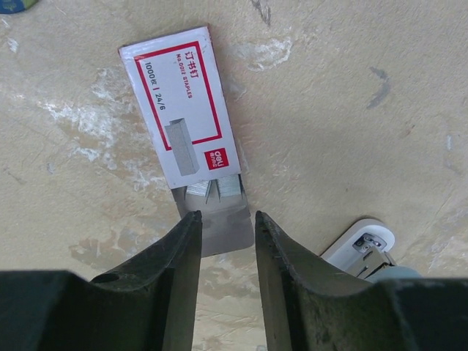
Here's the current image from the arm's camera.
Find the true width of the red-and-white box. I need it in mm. 36
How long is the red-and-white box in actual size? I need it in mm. 66
